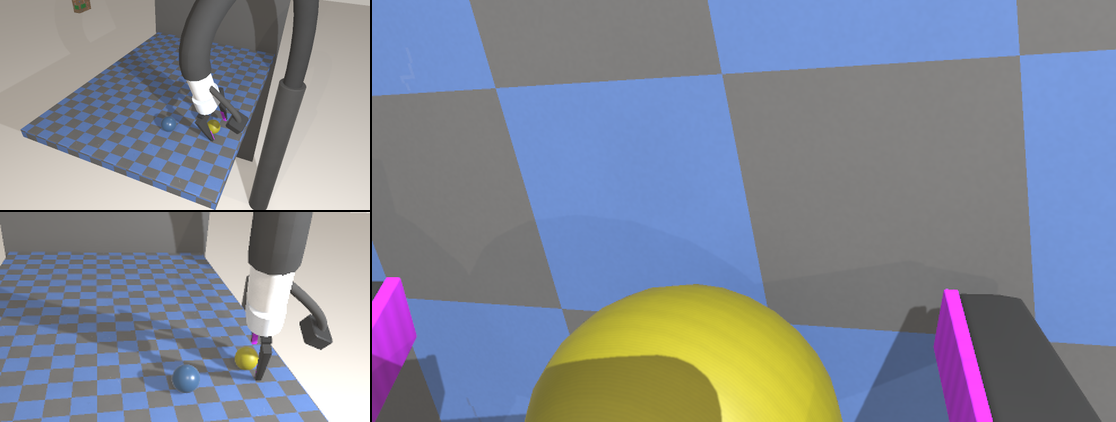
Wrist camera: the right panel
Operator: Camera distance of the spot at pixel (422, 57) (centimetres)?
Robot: 13 centimetres from the camera.
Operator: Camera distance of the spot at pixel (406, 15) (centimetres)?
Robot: 12 centimetres from the camera.
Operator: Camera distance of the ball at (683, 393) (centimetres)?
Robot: 9 centimetres from the camera.
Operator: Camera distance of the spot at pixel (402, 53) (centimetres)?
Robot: 13 centimetres from the camera.
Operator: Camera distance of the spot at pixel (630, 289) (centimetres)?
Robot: 13 centimetres from the camera.
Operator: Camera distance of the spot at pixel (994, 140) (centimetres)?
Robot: 10 centimetres from the camera.
